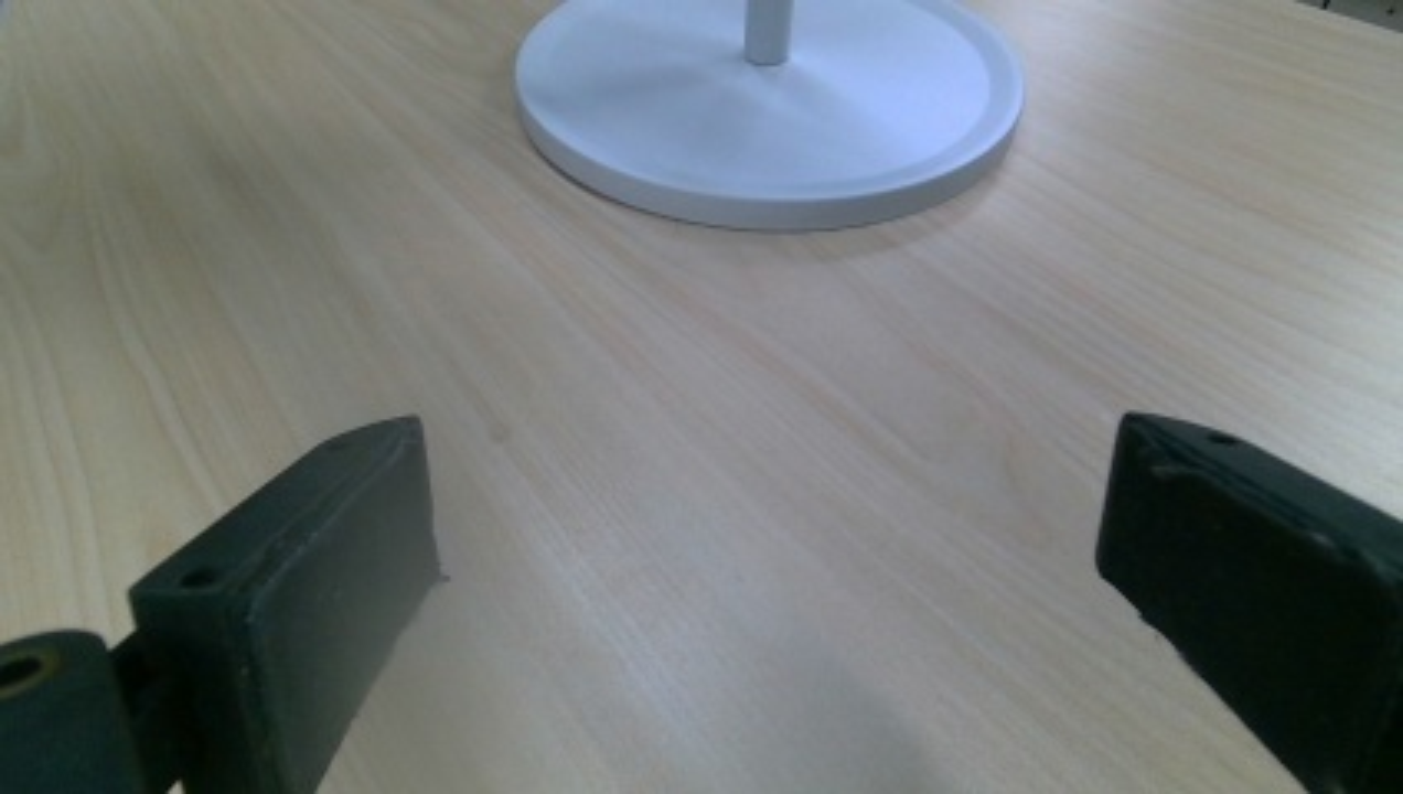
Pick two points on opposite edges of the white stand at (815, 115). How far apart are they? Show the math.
Physical size ≈ 18.6 cm
Edge pixels: (524, 115), (1017, 115)
Size in the image = 1017 - 524 = 493 px
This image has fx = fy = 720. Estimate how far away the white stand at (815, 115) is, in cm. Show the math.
Distance = focal length · physical size / size in the image = 720 · 18.6 / 493 = 27.2 cm
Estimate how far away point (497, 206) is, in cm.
25.3
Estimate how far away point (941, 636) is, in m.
0.15
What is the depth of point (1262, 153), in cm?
27.3
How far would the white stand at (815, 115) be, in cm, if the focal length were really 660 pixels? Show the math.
Distance = focal length · physical size / size in the image = 660 · 18.6 / 493 = 24.9 cm
